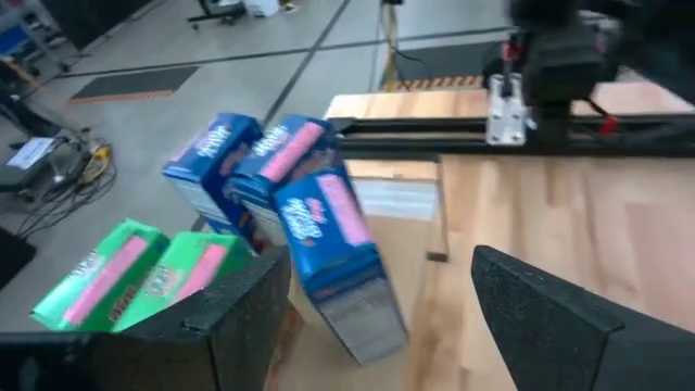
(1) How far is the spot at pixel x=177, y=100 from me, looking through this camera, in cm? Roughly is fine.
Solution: about 300 centimeters
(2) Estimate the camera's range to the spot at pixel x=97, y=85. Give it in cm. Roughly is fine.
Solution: about 370 centimeters
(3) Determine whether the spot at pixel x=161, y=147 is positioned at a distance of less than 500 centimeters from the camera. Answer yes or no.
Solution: yes
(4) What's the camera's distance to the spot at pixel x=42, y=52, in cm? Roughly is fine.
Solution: about 432 centimeters
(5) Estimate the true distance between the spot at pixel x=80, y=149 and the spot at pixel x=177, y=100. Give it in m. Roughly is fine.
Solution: about 0.83 meters
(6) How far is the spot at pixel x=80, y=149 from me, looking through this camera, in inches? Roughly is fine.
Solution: about 108 inches
